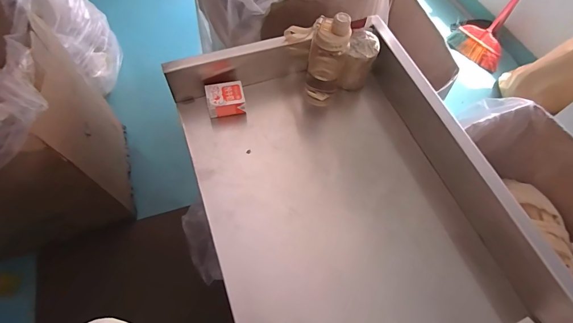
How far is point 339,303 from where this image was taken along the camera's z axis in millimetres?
597

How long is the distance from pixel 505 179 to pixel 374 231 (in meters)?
0.733

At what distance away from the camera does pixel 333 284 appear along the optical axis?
0.606m

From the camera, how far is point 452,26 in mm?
2342

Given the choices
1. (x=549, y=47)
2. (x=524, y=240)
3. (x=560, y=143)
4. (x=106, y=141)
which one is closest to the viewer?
(x=524, y=240)

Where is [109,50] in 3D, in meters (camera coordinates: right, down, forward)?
(-1.039, -0.649, 1.866)

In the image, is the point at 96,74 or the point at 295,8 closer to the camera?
the point at 295,8

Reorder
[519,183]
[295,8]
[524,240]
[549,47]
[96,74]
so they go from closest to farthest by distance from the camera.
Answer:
[524,240] → [295,8] → [519,183] → [96,74] → [549,47]

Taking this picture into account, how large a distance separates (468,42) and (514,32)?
0.270 m

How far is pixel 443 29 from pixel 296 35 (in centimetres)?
201.7

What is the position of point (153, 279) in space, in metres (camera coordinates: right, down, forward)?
(-0.463, 0.409, 1.103)

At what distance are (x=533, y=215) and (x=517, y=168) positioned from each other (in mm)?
159

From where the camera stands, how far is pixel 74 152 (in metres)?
1.143

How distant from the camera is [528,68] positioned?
1799 mm

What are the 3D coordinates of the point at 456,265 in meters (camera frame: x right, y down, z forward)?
(0.328, 0.201, 0.615)

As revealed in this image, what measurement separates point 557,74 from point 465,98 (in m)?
0.471

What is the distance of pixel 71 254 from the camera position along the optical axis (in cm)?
147.6

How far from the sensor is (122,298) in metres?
1.076

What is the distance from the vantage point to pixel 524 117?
3.078ft

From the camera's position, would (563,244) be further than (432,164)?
Yes

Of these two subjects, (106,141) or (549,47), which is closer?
(106,141)

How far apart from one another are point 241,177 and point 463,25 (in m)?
2.338

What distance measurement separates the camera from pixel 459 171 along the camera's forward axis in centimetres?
66.2
